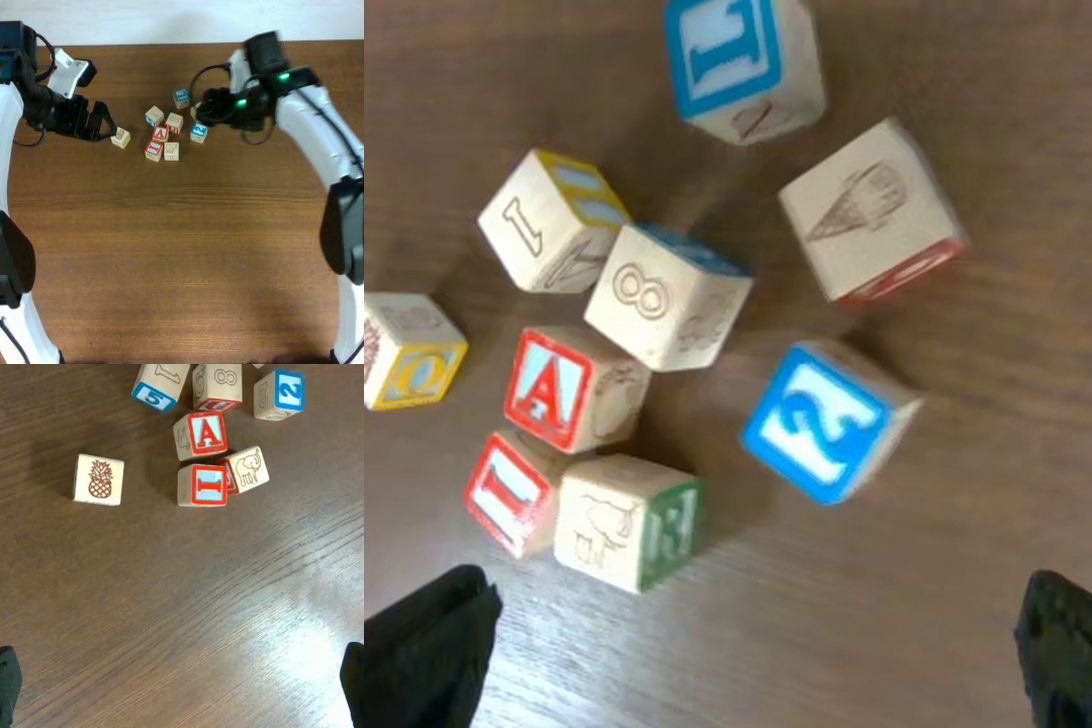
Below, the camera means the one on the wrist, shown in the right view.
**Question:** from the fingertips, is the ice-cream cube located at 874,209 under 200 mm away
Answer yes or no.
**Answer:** yes

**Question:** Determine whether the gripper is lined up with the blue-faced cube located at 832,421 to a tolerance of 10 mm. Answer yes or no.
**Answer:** no

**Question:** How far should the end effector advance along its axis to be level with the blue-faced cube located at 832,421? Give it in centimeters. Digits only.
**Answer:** 6.9

